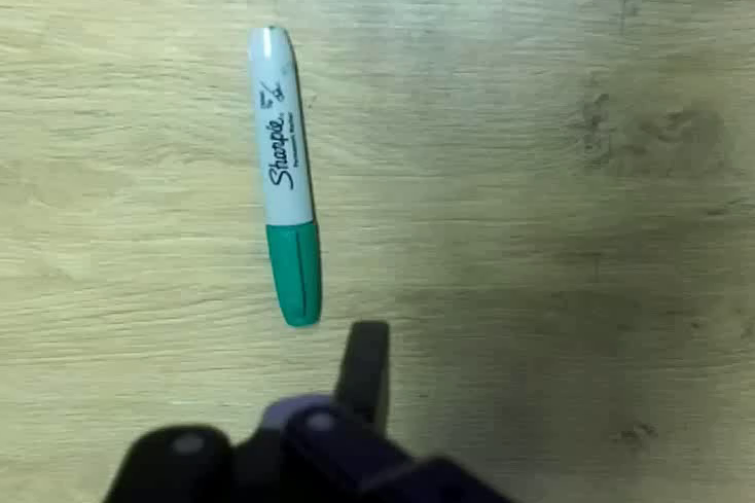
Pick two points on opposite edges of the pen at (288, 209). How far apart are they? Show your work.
Actual size ≈ 13.9 cm
Edges: (266, 27), (303, 325)
Apparent size = √((303 - 266)² + (325 - 27)²) = 300 px
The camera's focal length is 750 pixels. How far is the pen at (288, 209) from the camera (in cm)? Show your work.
Distance from the camera = focal length · actual size / apparent size = 750 · 13.9 / 300 = 34.8 cm
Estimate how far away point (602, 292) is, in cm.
37.2
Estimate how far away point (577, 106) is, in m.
0.34
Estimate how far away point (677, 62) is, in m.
0.33
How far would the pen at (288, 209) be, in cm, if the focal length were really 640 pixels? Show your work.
Distance from the camera = focal length · actual size / apparent size = 640 · 13.9 / 300 = 29.7 cm
